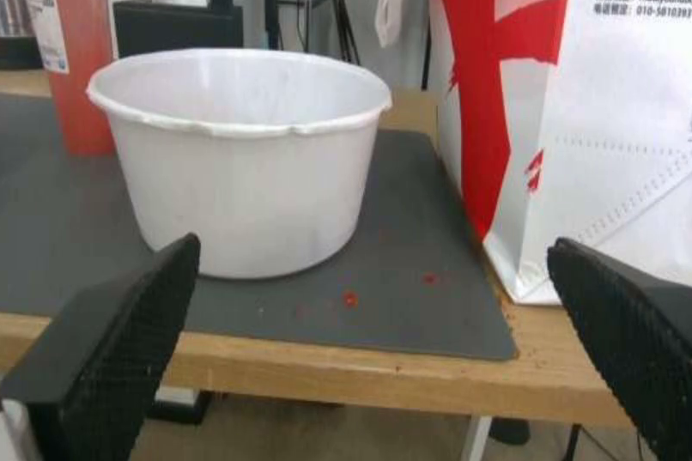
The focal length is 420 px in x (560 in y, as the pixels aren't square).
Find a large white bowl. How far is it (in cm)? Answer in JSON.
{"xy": [244, 145], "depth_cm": 24.9}
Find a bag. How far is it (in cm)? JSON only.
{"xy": [591, 66], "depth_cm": 26.2}
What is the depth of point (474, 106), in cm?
32.6
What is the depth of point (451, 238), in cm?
38.4
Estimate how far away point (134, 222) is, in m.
0.355
